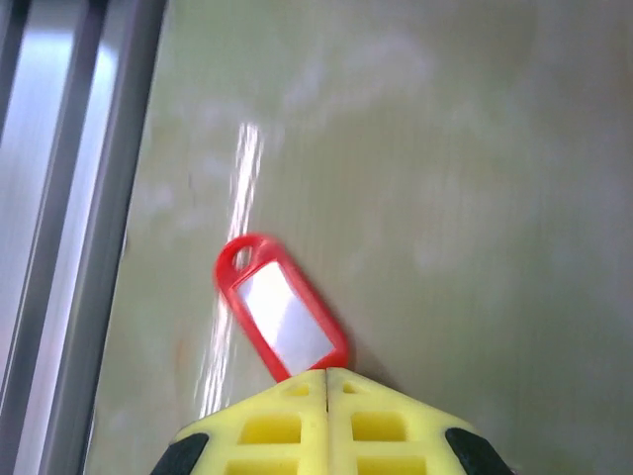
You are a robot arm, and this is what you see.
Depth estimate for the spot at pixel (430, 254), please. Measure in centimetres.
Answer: 10.4 centimetres.
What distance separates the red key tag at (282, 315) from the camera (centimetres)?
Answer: 10.6 centimetres.
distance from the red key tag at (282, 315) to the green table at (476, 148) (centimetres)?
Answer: 7.0 centimetres.
